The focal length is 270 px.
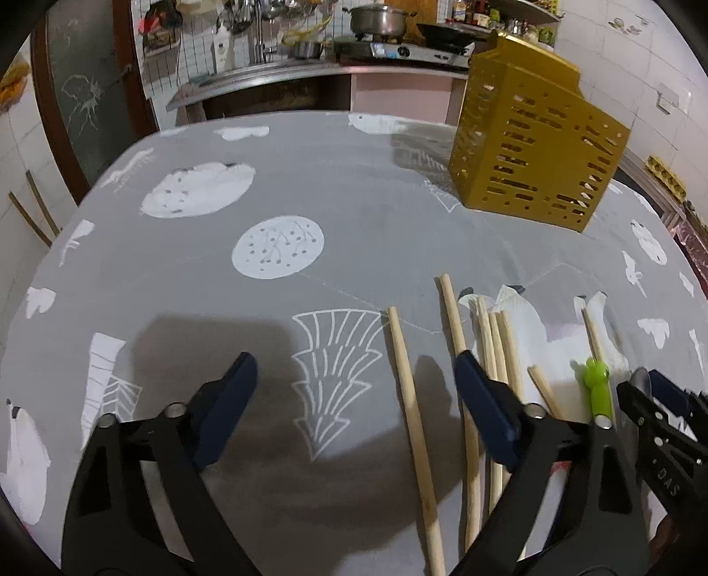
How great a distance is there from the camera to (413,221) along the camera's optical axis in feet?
0.647

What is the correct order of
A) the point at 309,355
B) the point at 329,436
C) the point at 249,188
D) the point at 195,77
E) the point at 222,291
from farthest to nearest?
the point at 195,77 > the point at 249,188 > the point at 222,291 > the point at 309,355 > the point at 329,436

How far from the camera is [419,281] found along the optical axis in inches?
6.42

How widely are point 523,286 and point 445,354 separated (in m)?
0.083

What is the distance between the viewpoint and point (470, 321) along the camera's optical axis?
5.81 inches

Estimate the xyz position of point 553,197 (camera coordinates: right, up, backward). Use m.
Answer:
(0.183, 0.078, -0.192)

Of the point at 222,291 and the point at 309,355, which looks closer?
the point at 309,355

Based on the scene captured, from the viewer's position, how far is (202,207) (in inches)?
7.87

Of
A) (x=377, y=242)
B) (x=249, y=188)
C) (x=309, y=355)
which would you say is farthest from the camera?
(x=249, y=188)

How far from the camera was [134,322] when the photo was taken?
0.132m

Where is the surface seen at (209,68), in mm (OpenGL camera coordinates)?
(-679, 1005, -852)

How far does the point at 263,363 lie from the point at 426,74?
1.165 metres

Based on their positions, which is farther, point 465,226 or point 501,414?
point 465,226

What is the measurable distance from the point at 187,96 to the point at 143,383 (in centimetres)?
87.7

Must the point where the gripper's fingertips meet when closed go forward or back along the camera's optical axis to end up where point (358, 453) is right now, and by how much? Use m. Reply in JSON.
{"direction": "back", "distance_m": 0.028}

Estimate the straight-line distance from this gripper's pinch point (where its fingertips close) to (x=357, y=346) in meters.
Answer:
0.006

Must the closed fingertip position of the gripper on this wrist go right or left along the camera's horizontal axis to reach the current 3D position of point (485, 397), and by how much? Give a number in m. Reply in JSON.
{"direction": "right", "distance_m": 0.046}

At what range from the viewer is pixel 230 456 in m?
0.097

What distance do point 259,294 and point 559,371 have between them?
187 millimetres

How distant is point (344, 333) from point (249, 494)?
94 mm

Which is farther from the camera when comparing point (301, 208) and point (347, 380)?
point (301, 208)

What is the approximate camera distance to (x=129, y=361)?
116 millimetres

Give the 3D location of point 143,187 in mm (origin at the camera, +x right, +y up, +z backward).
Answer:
(-232, 104, -221)

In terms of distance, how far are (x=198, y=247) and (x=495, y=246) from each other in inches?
8.63

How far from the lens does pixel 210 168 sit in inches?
9.43

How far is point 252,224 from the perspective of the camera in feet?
0.615

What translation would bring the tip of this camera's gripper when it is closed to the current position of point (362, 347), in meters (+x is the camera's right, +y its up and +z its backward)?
(0.005, 0.002, -0.005)
